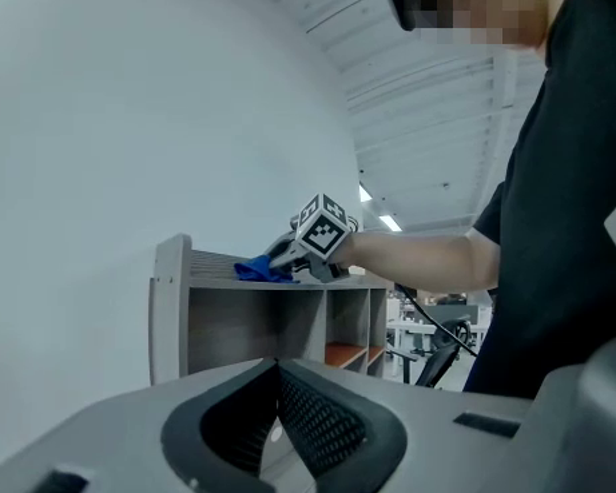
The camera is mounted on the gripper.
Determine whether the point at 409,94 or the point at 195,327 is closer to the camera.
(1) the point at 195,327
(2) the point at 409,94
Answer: 1
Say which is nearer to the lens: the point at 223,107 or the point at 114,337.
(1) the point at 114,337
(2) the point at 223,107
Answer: 1
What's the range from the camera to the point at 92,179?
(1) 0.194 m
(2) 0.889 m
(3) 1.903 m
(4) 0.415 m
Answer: 1
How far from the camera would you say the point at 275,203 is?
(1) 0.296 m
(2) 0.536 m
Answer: 2
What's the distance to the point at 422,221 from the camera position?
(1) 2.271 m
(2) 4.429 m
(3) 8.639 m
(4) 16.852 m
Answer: 2
